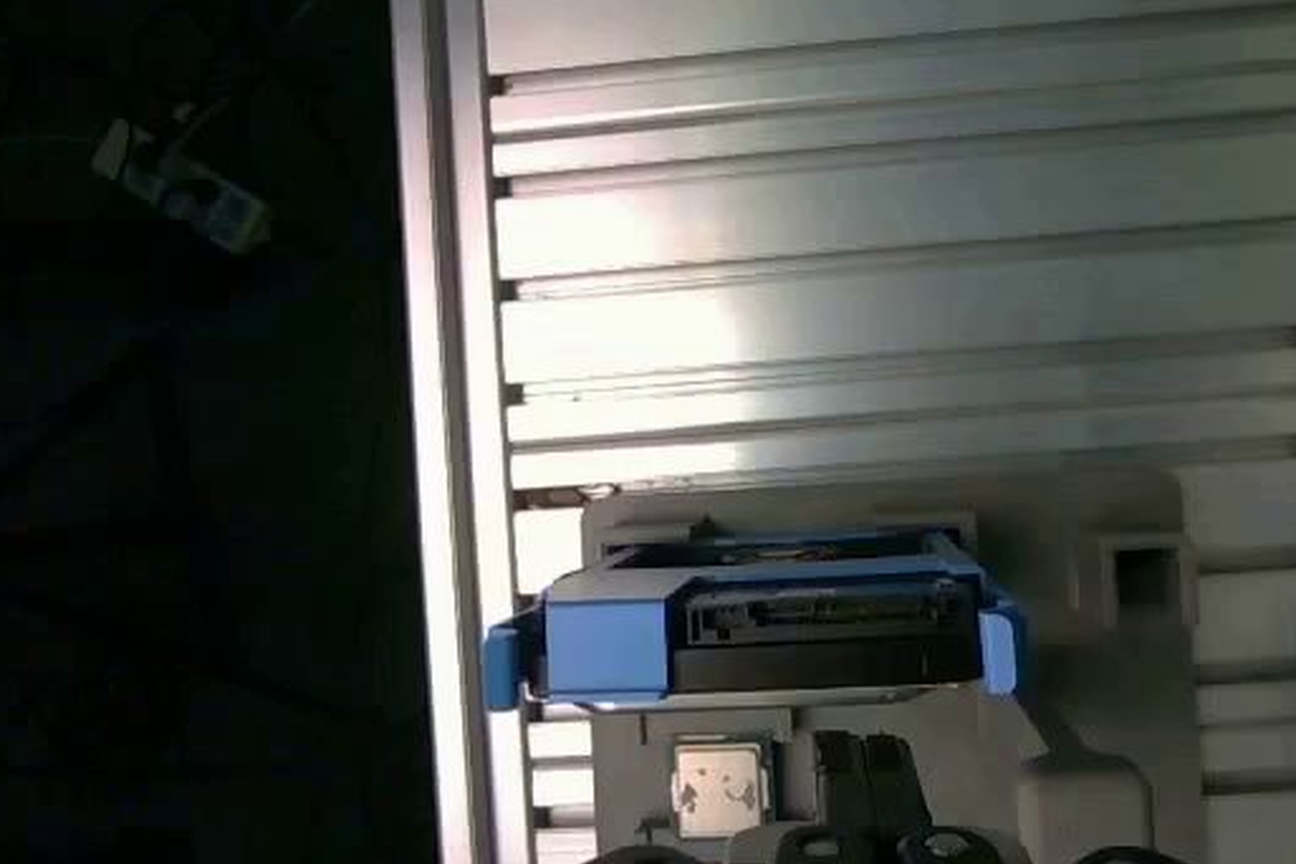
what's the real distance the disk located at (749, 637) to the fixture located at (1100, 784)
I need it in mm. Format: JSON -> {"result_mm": 85}
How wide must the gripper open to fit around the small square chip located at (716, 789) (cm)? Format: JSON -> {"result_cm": 3.5}
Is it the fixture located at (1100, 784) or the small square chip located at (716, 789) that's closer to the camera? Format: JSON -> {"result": "fixture"}
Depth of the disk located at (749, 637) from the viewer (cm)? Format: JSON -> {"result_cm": 21.5}
